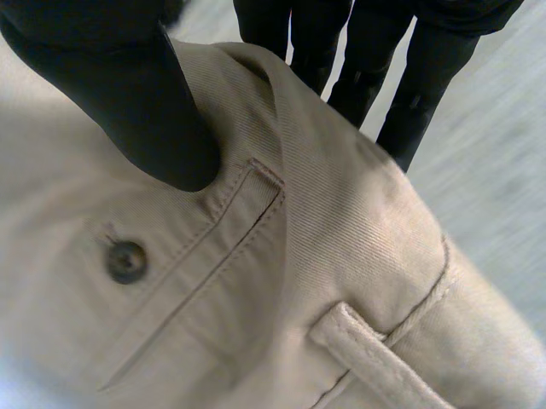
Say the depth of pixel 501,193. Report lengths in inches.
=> 19.6 inches
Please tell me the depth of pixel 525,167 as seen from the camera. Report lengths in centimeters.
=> 48.6 centimeters
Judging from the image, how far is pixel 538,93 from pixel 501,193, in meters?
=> 0.155 meters
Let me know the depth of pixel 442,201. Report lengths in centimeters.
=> 53.1 centimeters
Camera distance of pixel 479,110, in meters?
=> 0.518 meters
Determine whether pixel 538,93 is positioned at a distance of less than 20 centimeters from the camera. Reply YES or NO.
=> NO
